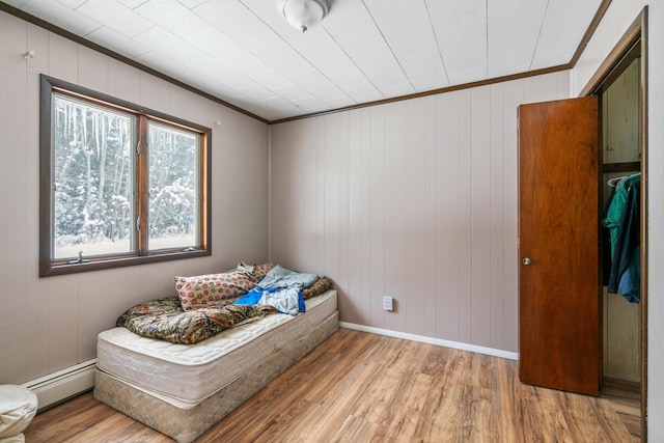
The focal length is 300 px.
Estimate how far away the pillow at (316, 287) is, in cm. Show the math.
Endpoints: (303, 295), (331, 279)
Actual span ≈ 35.1 cm
Span in pixels = √((331 - 303)² + (295 - 279)²) = 32 px
Distance from the camera = focal length · actual span / span in pixels = 300 · 35.1 / 32 = 329.1 cm
